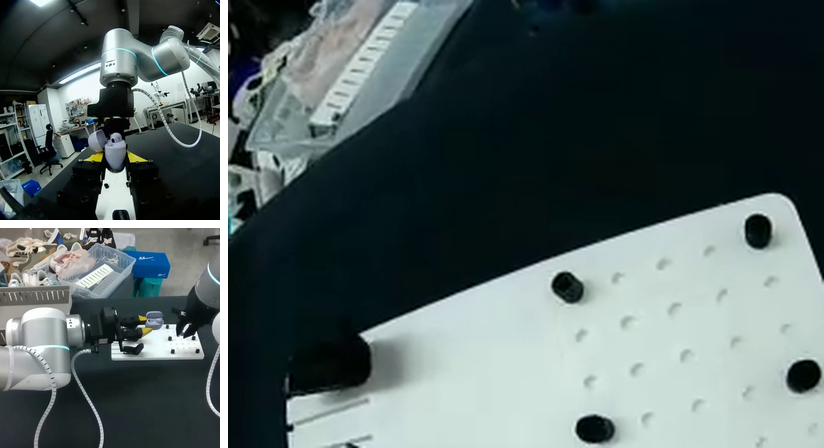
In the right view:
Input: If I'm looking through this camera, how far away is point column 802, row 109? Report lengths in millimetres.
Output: Roughly 203 millimetres.
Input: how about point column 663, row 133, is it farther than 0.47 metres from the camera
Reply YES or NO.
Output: NO.
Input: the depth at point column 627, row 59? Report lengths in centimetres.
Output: Roughly 26.6 centimetres.
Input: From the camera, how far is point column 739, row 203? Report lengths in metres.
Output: Roughly 0.186 metres.
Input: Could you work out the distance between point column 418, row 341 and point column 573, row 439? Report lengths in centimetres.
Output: Roughly 9.6 centimetres.
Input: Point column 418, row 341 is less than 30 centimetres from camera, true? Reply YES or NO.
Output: YES.
